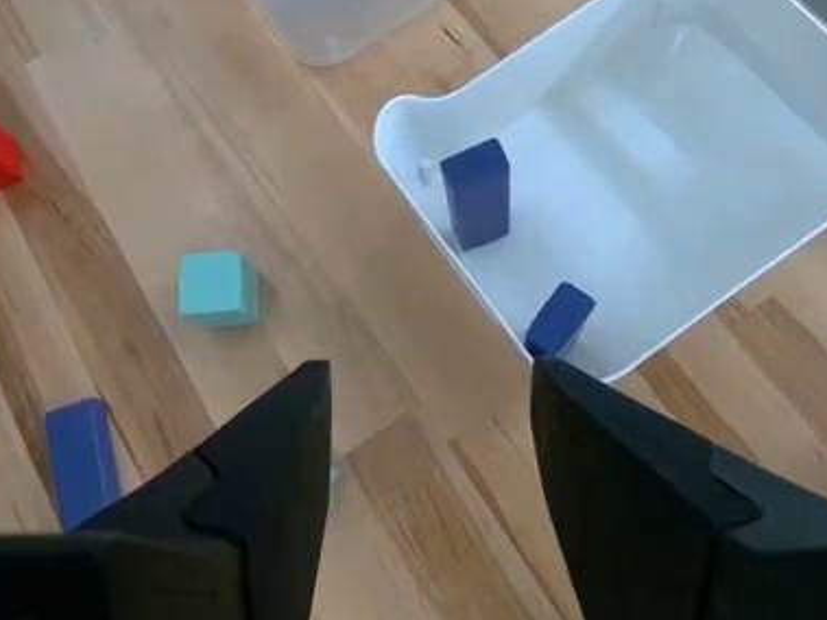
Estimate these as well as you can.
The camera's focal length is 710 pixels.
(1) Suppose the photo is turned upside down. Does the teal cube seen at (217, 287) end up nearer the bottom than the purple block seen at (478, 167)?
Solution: no
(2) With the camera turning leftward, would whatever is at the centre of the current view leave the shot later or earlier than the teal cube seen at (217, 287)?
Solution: earlier
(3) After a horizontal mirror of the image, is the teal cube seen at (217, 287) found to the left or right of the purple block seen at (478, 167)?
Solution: right
